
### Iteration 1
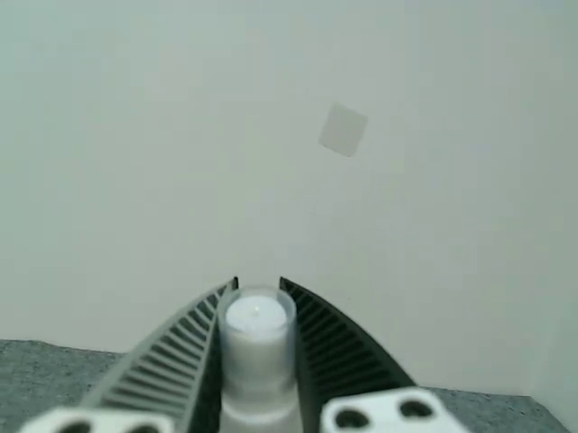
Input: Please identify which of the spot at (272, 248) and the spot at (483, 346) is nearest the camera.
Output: The spot at (272, 248).
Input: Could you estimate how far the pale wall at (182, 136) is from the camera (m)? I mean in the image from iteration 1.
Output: 0.467 m.
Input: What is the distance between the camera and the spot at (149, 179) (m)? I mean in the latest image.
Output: 0.466 m.

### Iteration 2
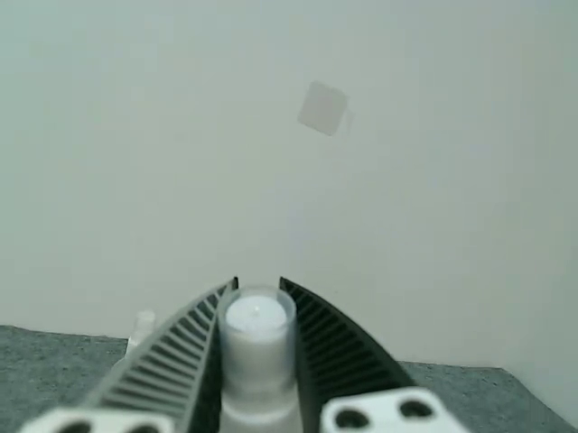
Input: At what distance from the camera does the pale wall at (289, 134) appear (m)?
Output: 0.500 m.

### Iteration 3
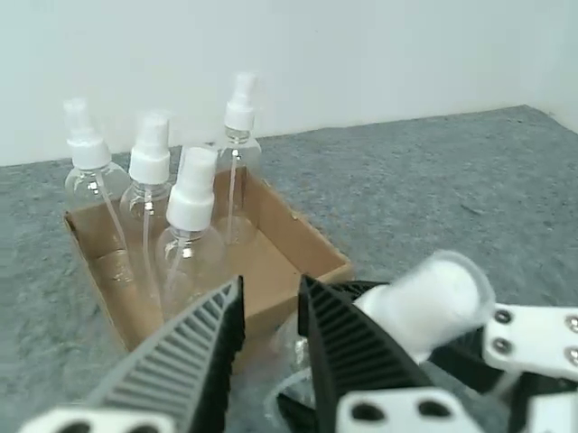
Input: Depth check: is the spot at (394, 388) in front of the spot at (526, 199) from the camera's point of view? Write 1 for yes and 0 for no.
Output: 1
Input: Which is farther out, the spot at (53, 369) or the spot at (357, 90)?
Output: The spot at (357, 90).
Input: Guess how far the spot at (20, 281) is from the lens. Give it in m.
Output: 0.396 m.
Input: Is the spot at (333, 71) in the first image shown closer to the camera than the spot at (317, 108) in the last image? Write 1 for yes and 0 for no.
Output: 1
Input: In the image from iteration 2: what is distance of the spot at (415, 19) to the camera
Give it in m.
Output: 0.501 m.
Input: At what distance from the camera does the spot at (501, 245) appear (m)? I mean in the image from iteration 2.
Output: 0.638 m.
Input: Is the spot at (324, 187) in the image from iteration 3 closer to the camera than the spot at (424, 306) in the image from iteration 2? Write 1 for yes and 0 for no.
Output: 1
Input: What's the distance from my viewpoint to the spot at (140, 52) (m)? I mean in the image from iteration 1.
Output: 0.436 m.
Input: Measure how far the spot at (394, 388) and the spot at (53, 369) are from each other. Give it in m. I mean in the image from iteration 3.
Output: 0.342 m.
